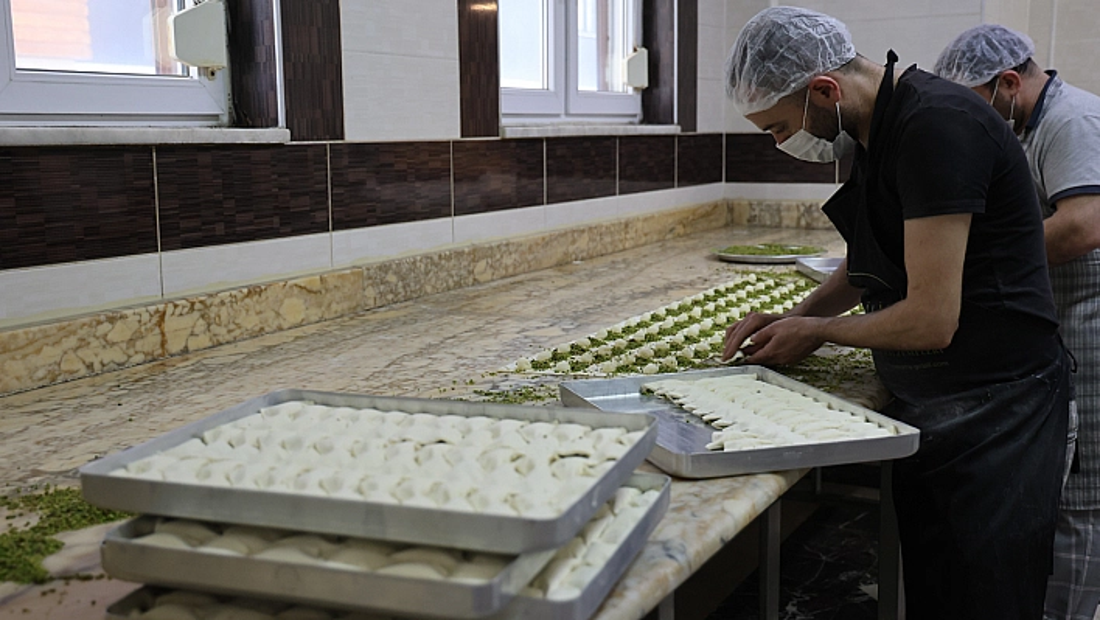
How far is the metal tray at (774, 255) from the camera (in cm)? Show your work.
Opposite edges: (714, 254), (820, 254)
Actual size ≈ 35.3 cm
Size in the image = 820 - 714 = 106 px
Focal length ≈ 1010 px
Distance from the camera = focal length * actual size / size in the image = 1010 * 35.3 / 106 = 336.3 cm
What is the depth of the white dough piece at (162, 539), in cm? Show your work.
Opposite edges: (135, 539), (191, 546)
Actual size ≈ 4.9 cm
Size in the image = sqrt((191 - 135)^2 + (546 - 539)^2) = 56 px
Distance from the camera = focal length * actual size / size in the image = 1010 * 4.9 / 56 = 88.4 cm
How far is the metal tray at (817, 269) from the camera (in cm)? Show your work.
Opposite edges: (796, 261), (844, 261)
Actual size ≈ 15.3 cm
Size in the image = 844 - 796 = 48 px
Distance from the camera = focal length * actual size / size in the image = 1010 * 15.3 / 48 = 321.9 cm
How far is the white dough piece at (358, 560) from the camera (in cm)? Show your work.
Opposite edges: (329, 558), (387, 561)
Actual size ≈ 4.8 cm
Size in the image = sqrt((387 - 329)^2 + (561 - 558)^2) = 58 px
Distance from the camera = focal length * actual size / size in the image = 1010 * 4.8 / 58 = 83.6 cm
